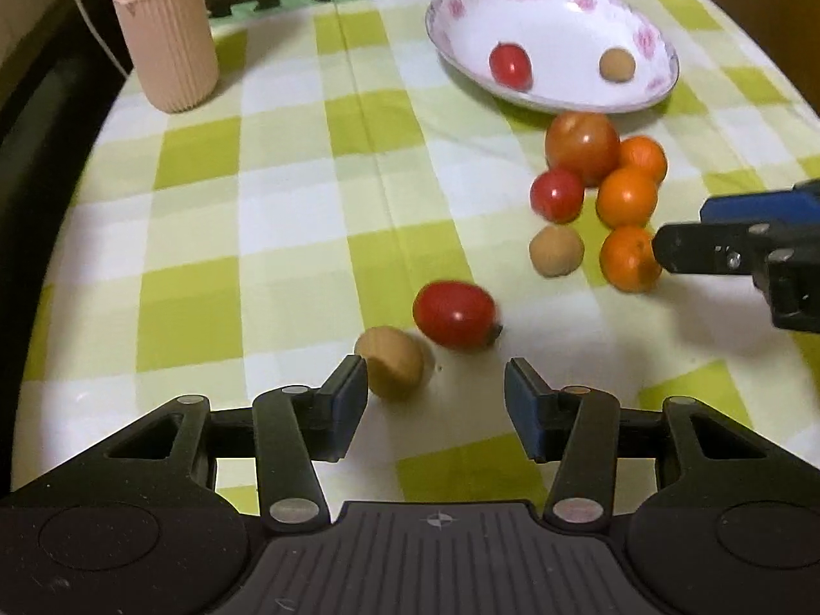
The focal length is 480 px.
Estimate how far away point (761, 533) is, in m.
0.05
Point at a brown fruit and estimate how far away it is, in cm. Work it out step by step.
Position in the image: (391, 360)
Edge pixels: (382, 326), (410, 397)
Size in pixels = √((410 - 382)² + (397 - 326)²) = 76 px
True size ≈ 3.1 cm
Distance from the camera = focal length · true size / size in pixels = 480 · 3.1 / 76 = 19.6 cm
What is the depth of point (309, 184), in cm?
26.0
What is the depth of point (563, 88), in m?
0.31
